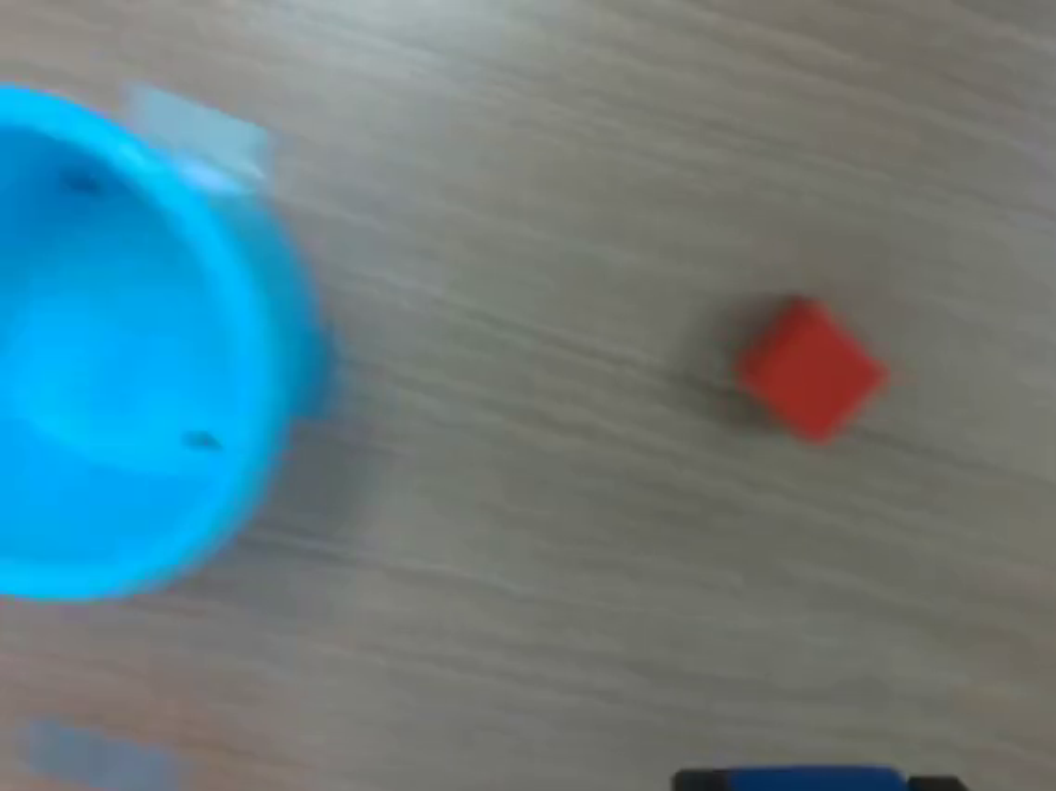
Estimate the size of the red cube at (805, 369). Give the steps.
Physical span: about 3.1 cm
Opposite edges: (767, 330), (851, 415)
Apparent span = sqrt((851 - 767)^2 + (415 - 330)^2) = 120 px
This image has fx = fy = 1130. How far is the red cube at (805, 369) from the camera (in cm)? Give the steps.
Distance = focal length * physical span / apparent span = 1130 * 3.1 / 120 = 29.2 cm
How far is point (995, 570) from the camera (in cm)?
31.3
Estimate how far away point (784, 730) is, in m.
0.325
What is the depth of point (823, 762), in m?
0.333
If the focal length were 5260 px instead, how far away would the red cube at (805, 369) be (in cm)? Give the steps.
Distance = focal length * physical span / apparent span = 5260 * 3.1 / 120 = 135.9 cm
